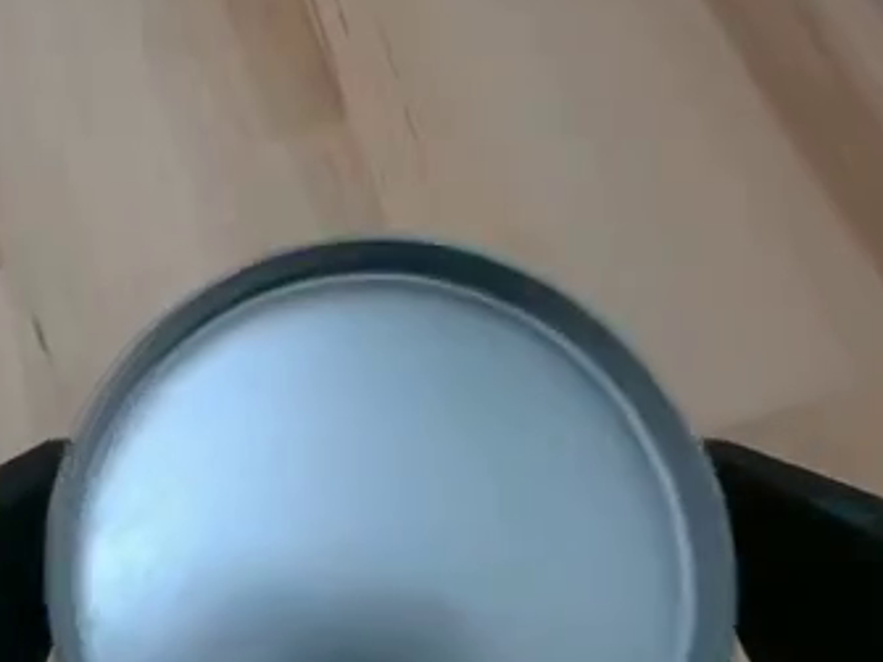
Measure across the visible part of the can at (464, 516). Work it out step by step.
Actual span ≈ 6.8 cm
Opposite edges: (51, 516), (723, 516)
Span in pixels = 723 − 51 = 672 px
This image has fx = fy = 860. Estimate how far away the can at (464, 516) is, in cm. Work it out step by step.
Depth = focal length × actual span / span in pixels = 860 × 6.8 / 672 = 8.7 cm
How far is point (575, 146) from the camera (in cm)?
22.5
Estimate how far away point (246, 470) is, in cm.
8.7
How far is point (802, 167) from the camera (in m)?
0.23
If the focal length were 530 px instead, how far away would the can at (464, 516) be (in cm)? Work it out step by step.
Depth = focal length × actual span / span in pixels = 530 × 6.8 / 672 = 5.4 cm
